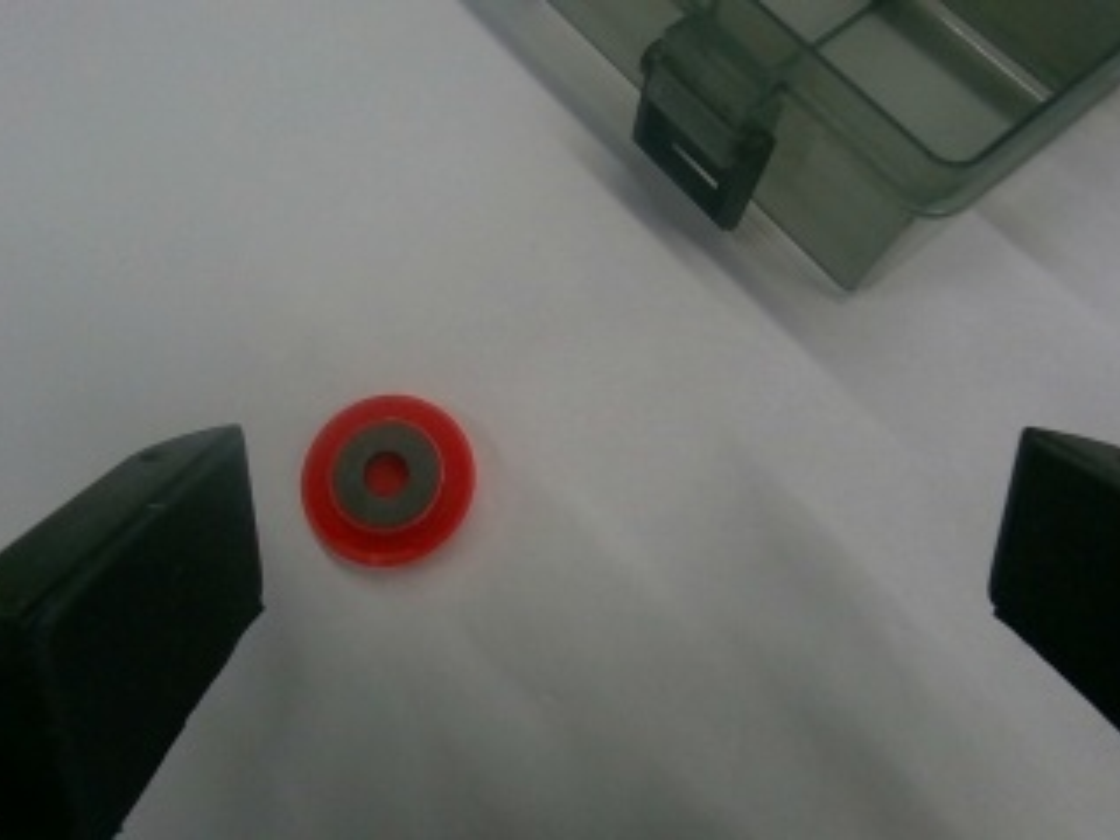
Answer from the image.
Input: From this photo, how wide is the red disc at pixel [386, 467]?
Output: 2.9 cm.
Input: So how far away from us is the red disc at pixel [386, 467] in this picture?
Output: 12.8 cm.
